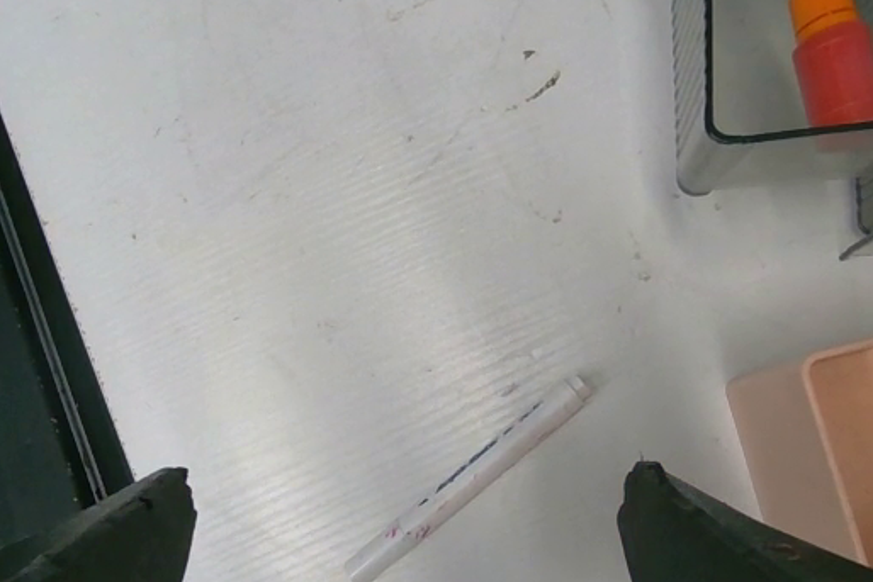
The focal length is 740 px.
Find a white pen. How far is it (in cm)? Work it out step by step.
Location: (568, 396)
Endpoints: (352, 578), (585, 383)
Size in pixels = √((585 − 352)² + (578 − 383)²) = 304 px
True size ≈ 12.4 cm
Distance from the camera = focal length × true size / size in pixels = 740 × 12.4 / 304 = 30.2 cm
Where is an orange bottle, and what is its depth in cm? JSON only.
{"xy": [838, 70], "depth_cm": 21.3}
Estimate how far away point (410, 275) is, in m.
0.310
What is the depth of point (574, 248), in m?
0.299
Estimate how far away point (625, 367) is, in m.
0.293
